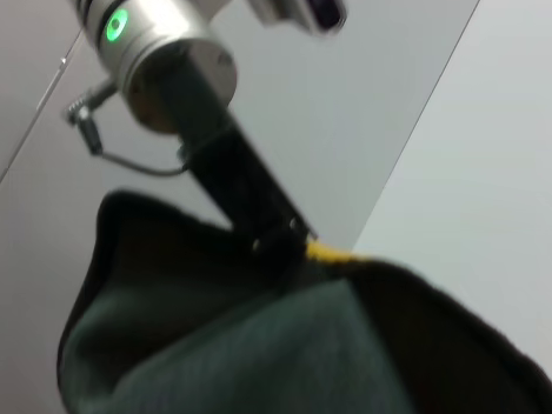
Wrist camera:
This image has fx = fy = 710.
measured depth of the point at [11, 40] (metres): 0.672
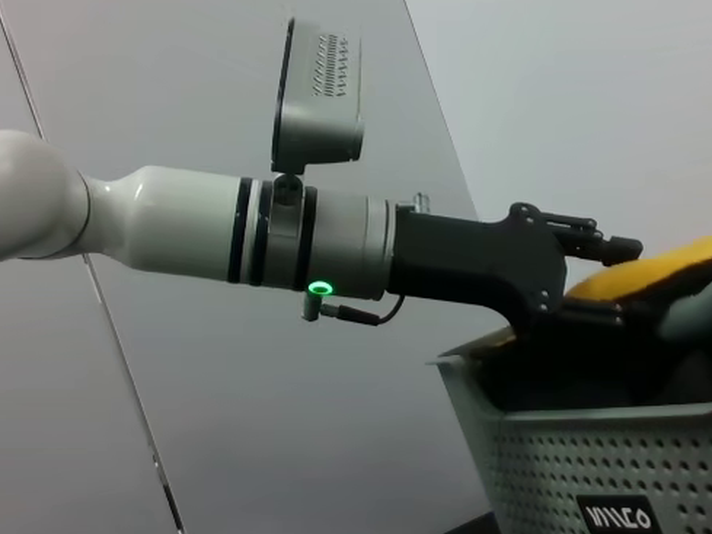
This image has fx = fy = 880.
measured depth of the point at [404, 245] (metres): 0.451
